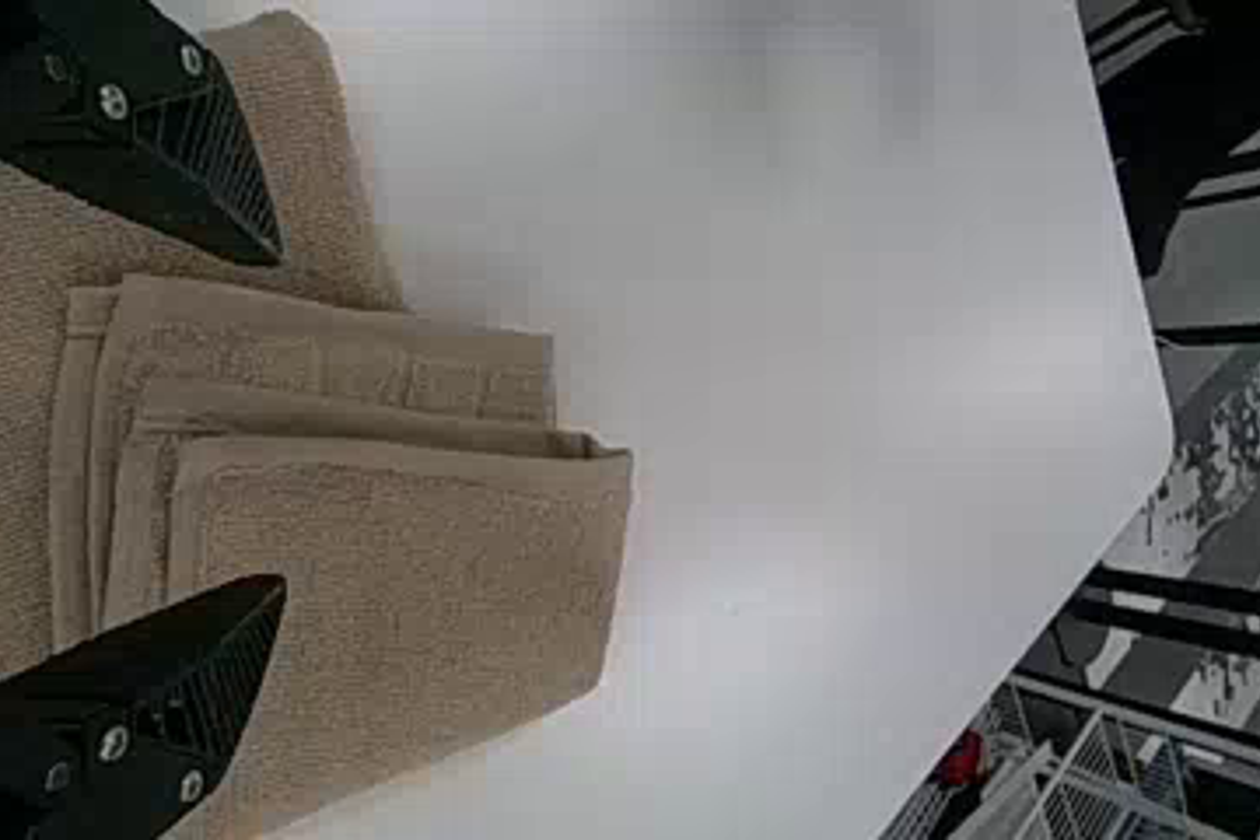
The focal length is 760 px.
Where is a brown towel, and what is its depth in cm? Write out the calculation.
Location: (446, 551)
Edge pixels: (399, 446), (399, 771)
Span in pixels = 771 - 446 = 325 px
Actual span ≈ 11.8 cm
Depth = focal length · actual span / span in pixels = 760 · 11.8 / 325 = 27.6 cm
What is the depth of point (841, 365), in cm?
41.7
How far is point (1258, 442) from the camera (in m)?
2.85
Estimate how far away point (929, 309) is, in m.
0.46
